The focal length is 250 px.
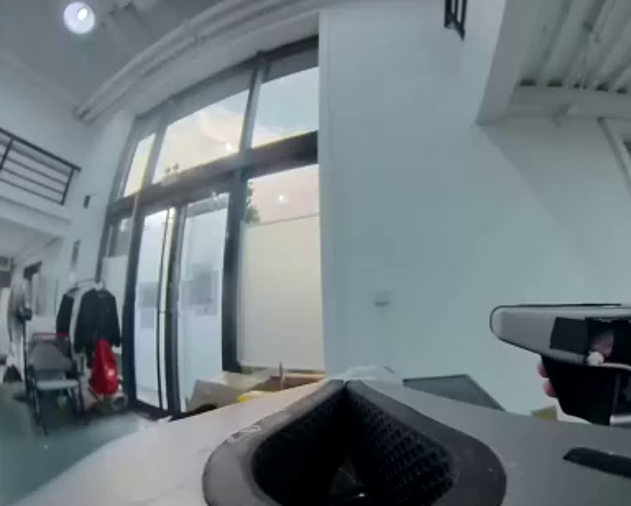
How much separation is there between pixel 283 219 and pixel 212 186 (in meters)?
1.016

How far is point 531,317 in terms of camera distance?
0.128m

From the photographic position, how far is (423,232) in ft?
4.778

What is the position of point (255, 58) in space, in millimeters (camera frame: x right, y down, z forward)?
(-925, -2843, 3099)

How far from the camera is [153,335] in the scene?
2508mm

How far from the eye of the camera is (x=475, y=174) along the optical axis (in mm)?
1406

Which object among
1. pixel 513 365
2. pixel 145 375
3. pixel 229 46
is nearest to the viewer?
pixel 513 365

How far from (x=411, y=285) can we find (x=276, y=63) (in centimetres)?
346.7

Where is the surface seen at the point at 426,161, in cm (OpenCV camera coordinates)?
(74.4, -62.5, 153.8)

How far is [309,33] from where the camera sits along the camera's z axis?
2816 millimetres

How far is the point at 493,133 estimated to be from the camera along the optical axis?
140.8cm

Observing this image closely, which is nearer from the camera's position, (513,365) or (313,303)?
(513,365)

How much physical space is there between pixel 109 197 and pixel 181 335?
9.930 ft

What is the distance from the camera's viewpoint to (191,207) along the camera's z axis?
271.7cm

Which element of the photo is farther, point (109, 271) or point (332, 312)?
point (109, 271)

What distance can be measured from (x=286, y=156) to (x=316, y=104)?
0.805 meters

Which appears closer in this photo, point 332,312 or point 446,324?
point 446,324

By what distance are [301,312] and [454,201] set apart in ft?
4.585

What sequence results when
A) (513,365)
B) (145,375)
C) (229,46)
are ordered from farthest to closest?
(229,46) > (145,375) > (513,365)

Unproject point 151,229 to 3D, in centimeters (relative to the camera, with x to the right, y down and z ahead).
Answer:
(-209.6, -30.6, 292.6)

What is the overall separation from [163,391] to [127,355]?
77.7cm

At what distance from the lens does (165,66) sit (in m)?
3.352

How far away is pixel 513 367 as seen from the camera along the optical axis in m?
1.119
